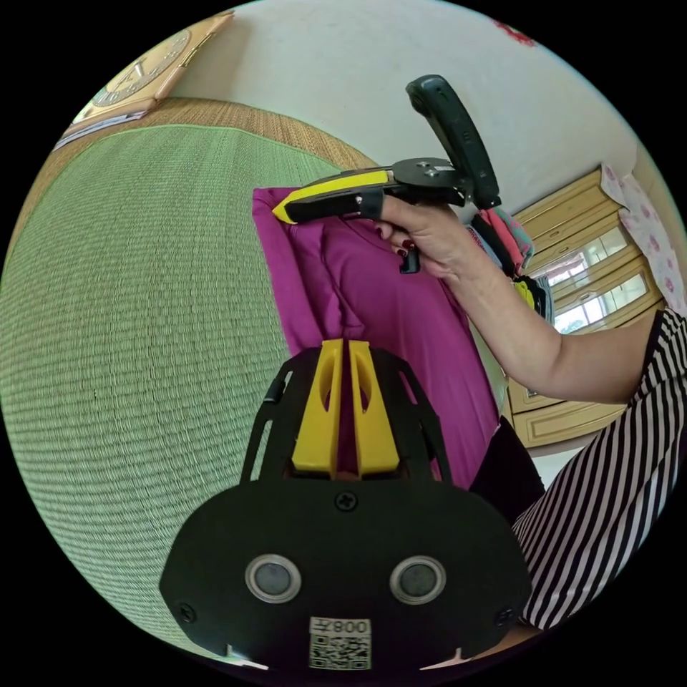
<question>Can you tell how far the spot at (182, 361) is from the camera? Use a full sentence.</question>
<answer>The z-distance from the camera to the spot at (182, 361) is 4.1 in.</answer>
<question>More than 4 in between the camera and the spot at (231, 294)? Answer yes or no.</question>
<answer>Yes.</answer>
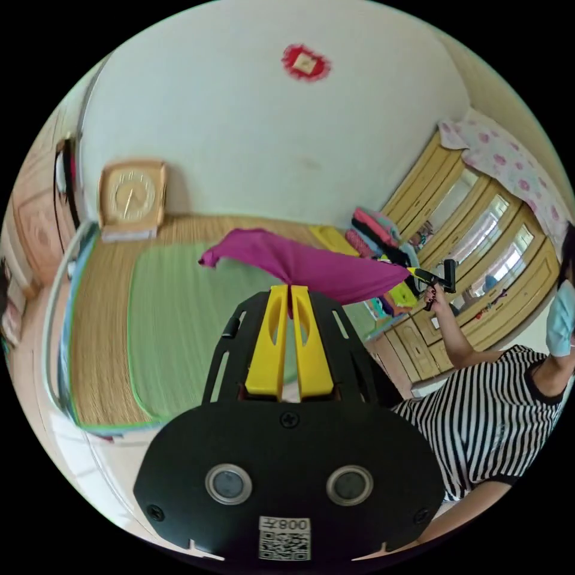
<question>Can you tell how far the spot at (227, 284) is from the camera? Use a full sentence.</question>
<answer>The z-distance from the camera to the spot at (227, 284) is 25.8 in.</answer>
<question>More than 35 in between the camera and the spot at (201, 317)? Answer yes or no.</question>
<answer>No.</answer>
